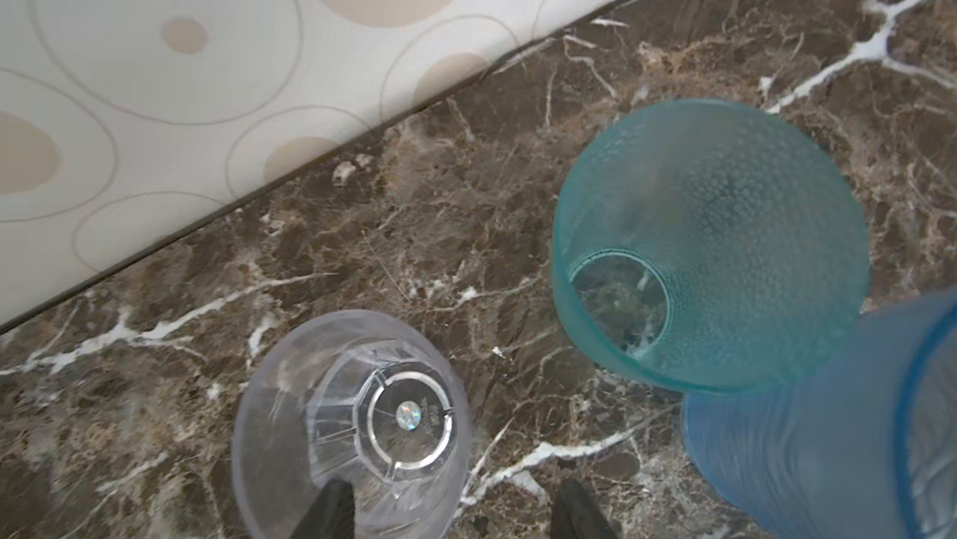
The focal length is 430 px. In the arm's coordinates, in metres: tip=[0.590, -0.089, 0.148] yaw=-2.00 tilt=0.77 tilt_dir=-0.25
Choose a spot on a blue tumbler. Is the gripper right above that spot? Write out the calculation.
Blue tumbler: pixel (899, 464)
Going straight down, the gripper lands at: (496, 439)
Gap right in the picture ≈ 0.084 m
Gap up in the picture ≈ 0.010 m, after correcting for the viewing angle (in raw pixels, the point is below the landing spot)
Picture right, in the arm's axes = (cos(yaw), sin(yaw)) = (cos(-2.00), sin(-2.00)) = (-0.416, -0.909)
Picture up, in the arm's axes = (-sin(yaw), cos(yaw)) = (0.909, -0.416)
Move = gap right * picture right + gap up * picture up = 0.084 * (-0.416, -0.909) + 0.010 * (0.909, -0.416) = (-0.026, -0.081) m
New position = tip + move = (0.590, -0.089) + (-0.026, -0.081) = (0.564, -0.170) m
Distance to move = sqrt((-0.026)^2 + (-0.081)^2) = 0.085 m
Lined up (within 0.02 m)? 0.085 >= 0.02, so no
